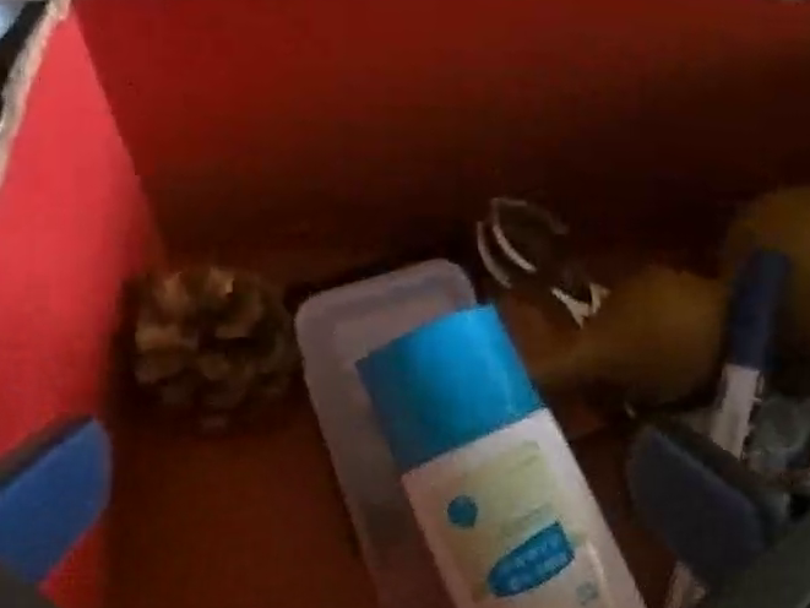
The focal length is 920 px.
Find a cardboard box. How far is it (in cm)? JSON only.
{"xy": [313, 129], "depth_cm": 26.1}
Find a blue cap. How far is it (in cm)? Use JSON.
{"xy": [449, 384], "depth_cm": 20.8}
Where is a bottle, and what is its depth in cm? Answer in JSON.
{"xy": [544, 593], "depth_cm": 19.0}
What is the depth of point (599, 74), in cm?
24.1
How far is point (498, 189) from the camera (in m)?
0.28
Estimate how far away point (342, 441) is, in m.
0.23
